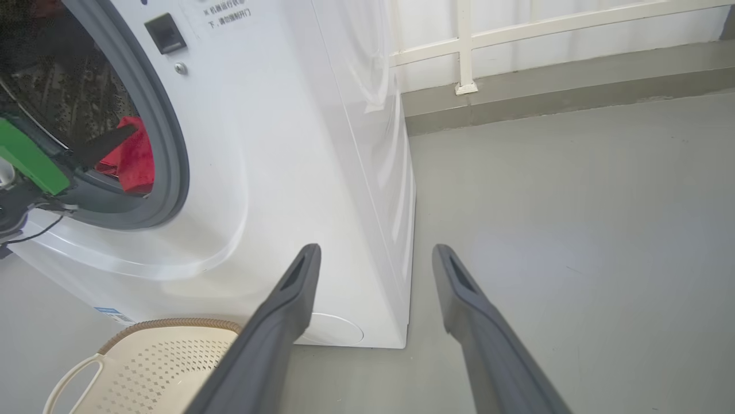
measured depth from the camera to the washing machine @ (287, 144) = 20.8 cm.
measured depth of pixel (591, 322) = 39.8 cm.
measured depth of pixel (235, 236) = 30.0 cm.
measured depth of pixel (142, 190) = 35.8 cm.
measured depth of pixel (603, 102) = 78.7 cm.
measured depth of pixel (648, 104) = 74.5 cm.
